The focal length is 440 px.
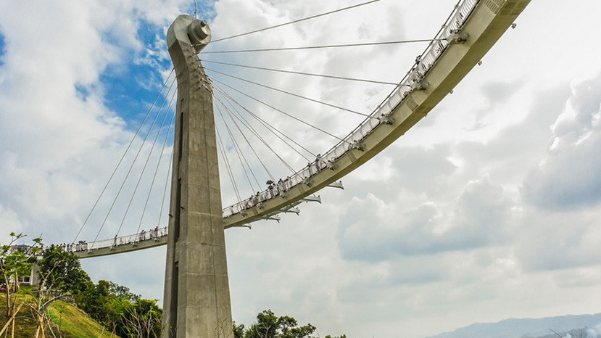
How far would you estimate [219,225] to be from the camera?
24.0 m

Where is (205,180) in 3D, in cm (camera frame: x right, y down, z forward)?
(-540, 64, 2464)

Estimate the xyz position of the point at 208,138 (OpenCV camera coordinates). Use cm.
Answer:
(-550, -178, 2595)

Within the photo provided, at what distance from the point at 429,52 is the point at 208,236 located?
46.8 ft

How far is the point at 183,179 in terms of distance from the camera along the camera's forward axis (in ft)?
80.0

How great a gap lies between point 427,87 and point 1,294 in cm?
3124

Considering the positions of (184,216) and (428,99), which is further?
(184,216)

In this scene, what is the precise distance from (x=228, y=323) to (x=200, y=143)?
10102 mm

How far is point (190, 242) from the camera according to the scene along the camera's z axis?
2250 cm

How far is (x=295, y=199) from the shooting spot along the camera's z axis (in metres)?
24.6

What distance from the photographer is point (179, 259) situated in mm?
22584

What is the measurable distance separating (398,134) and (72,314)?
95.5ft

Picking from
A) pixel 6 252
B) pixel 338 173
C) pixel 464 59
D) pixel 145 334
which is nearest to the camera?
pixel 6 252

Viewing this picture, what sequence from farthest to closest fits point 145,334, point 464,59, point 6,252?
1. point 145,334
2. point 464,59
3. point 6,252

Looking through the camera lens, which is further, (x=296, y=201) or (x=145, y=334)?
(x=145, y=334)

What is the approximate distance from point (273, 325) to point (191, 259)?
63.3 feet

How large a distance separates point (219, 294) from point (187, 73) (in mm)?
13257

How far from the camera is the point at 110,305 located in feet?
125

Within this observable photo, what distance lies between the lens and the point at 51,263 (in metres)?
33.0

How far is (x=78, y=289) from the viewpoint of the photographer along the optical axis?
3524cm

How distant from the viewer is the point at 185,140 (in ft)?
83.4

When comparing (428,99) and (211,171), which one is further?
(211,171)

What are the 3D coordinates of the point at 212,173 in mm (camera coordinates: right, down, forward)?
(-5089, 280, 25174)
